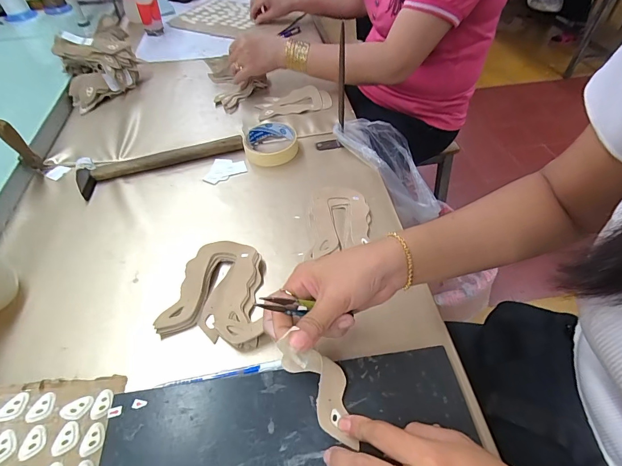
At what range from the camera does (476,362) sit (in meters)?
0.42

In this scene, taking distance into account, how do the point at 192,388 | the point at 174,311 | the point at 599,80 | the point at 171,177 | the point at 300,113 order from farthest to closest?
1. the point at 300,113
2. the point at 171,177
3. the point at 174,311
4. the point at 192,388
5. the point at 599,80

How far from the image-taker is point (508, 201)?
34.9 cm

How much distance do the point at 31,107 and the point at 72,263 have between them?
87.8 centimetres

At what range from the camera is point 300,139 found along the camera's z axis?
59.4 cm

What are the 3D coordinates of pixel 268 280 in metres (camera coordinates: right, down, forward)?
(-0.050, 0.056, 0.422)

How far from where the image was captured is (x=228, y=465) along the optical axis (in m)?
0.28

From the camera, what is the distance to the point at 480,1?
2.057 feet

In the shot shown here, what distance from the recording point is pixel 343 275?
29.0 cm

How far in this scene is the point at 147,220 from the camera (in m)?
0.49

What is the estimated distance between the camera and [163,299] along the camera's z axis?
15.85 inches

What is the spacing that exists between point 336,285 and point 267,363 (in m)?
0.12

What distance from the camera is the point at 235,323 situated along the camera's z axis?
1.218 ft

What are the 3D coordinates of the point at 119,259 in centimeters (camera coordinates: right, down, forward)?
(-23.8, 3.2, 44.5)

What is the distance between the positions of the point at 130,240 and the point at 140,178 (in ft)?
0.41

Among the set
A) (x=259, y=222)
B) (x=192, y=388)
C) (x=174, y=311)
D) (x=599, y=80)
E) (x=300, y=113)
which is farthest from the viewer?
(x=300, y=113)

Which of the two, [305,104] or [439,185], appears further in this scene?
[439,185]

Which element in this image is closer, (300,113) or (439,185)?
(300,113)

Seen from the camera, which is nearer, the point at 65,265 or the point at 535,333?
the point at 535,333

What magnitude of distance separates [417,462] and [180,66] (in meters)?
0.84

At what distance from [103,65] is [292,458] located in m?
0.74

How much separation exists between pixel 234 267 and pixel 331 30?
0.76 meters

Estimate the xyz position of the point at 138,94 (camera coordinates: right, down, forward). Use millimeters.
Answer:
(-347, -280, 721)
